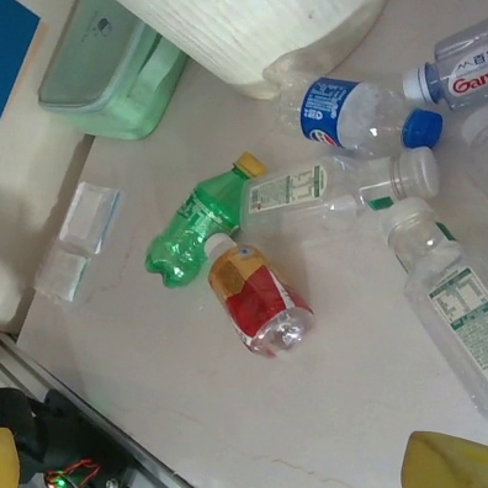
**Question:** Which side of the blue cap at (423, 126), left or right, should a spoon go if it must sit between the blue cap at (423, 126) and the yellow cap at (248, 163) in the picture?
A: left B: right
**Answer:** A

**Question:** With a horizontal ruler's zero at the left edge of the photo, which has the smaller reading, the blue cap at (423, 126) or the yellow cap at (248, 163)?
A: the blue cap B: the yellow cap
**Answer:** B

